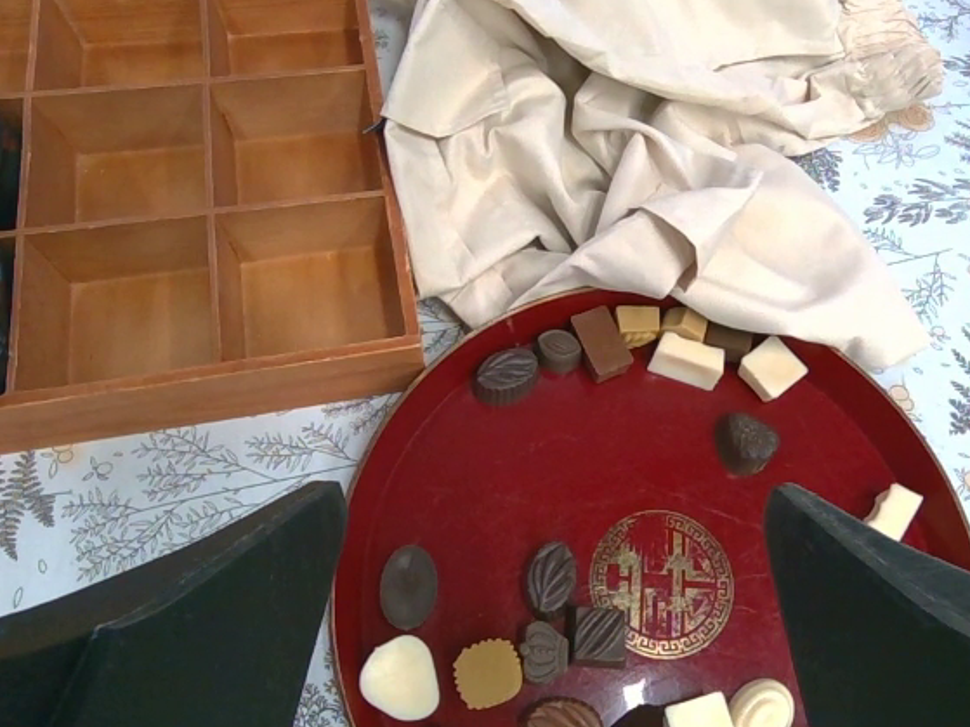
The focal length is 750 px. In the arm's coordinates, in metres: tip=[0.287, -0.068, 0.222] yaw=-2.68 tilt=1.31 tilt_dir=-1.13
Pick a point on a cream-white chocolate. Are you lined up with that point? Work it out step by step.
Cream-white chocolate: pixel (764, 708)
Spot straight below the gripper: (514, 633)
Gap right in the picture: about 0.110 m
Gap up in the picture: about -0.031 m
Picture right, in the arm's axes = (cos(yaw), sin(yaw)) = (cos(-2.68), sin(-2.68)) = (-0.895, -0.445)
Picture up, in the arm's axes = (-sin(yaw), cos(yaw)) = (0.445, -0.895)
Move = gap right * picture right + gap up * picture up = 0.110 * (-0.895, -0.445) + (-0.031) * (0.445, -0.895) = (-0.112, -0.021) m
Target = tip + move = (0.287, -0.068) + (-0.112, -0.021) = (0.175, -0.089) m
Distance to move = sqrt((-0.112)^2 + (-0.021)^2) = 0.114 m
Lined up (within 0.02 m)? 0.114 >= 0.02, so no
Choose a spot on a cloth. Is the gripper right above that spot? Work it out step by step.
Cloth: pixel (601, 110)
Spot straight below the gripper: (514, 633)
Gap right in the picture: about 0.037 m
Gap up in the picture: about 0.278 m
Picture right, in the arm's axes = (cos(yaw), sin(yaw)) = (cos(-2.68), sin(-2.68)) = (-0.895, -0.445)
Picture up, in the arm's axes = (-sin(yaw), cos(yaw)) = (0.445, -0.895)
Move = gap right * picture right + gap up * picture up = 0.037 * (-0.895, -0.445) + 0.278 * (0.445, -0.895) = (0.091, -0.265) m
Target = tip + move = (0.287, -0.068) + (0.091, -0.265) = (0.378, -0.333) m
Distance to move = sqrt(0.091^2 + (-0.265)^2) = 0.280 m
Lined up (within 0.02 m)? 0.280 >= 0.02, so no
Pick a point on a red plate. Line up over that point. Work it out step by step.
Red plate: pixel (585, 469)
Spot straight below the gripper: (514, 633)
Gap right in the picture: about 0.032 m
Gap up in the picture: about 0.080 m
Picture right, in the arm's axes = (cos(yaw), sin(yaw)) = (cos(-2.68), sin(-2.68)) = (-0.895, -0.445)
Picture up, in the arm's axes = (-sin(yaw), cos(yaw)) = (0.445, -0.895)
Move = gap right * picture right + gap up * picture up = 0.032 * (-0.895, -0.445) + 0.080 * (0.445, -0.895) = (0.007, -0.086) m
Target = tip + move = (0.287, -0.068) + (0.007, -0.086) = (0.294, -0.154) m
Distance to move = sqrt(0.007^2 + (-0.086)^2) = 0.086 m
Already lined up (within 0.02 m)? 0.086 >= 0.02, so no
